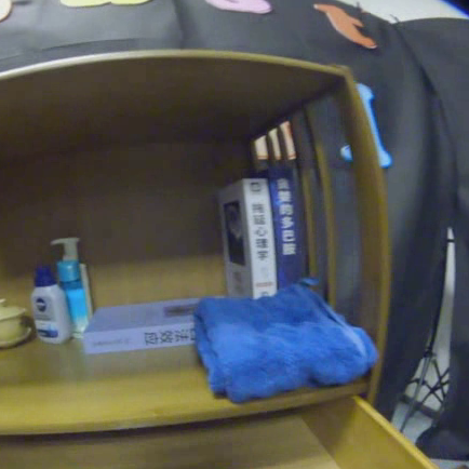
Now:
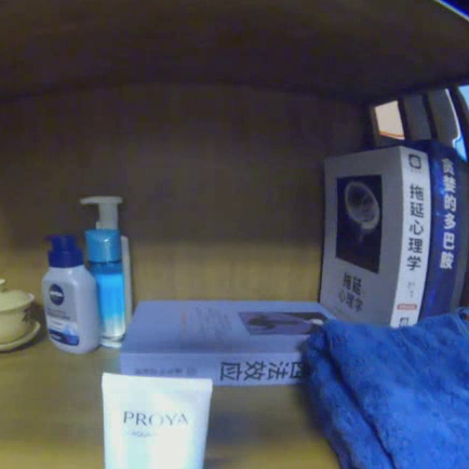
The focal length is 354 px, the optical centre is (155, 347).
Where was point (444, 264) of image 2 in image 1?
[287, 251]
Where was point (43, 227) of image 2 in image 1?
[27, 261]
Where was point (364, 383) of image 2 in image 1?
[209, 323]
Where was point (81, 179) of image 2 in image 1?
[50, 226]
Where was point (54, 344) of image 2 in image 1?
[41, 339]
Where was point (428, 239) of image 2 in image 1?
[272, 237]
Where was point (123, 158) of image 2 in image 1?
[77, 209]
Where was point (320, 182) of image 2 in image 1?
[215, 208]
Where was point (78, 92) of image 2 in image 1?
[41, 162]
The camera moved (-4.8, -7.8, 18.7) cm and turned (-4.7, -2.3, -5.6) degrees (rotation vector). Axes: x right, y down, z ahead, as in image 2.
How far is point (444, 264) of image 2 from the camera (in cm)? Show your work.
In image 1: (287, 251)
Lens distortion: too large to triangulate
Depth by eye ≈ 23.0 cm
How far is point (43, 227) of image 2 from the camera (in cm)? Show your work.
In image 1: (27, 261)
Lens distortion: too large to triangulate
Depth by eye ≈ 41.4 cm
